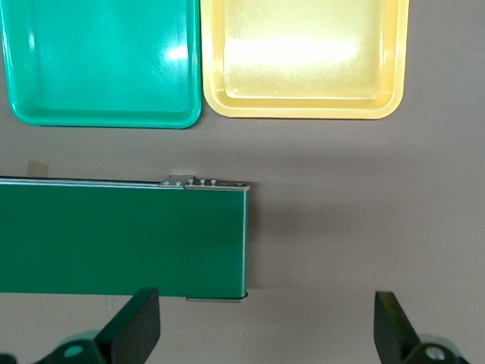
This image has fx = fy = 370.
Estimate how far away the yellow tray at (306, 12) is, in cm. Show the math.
Physical span ≈ 26.3 cm
Edges: (202, 27), (406, 27)
Span in pixels = 406 - 202 = 204 px
Distance from the camera = focal length × physical span / span in pixels = 370 × 26.3 / 204 = 47.7 cm
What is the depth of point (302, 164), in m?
0.532
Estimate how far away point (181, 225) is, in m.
0.473
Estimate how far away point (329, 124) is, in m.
0.522
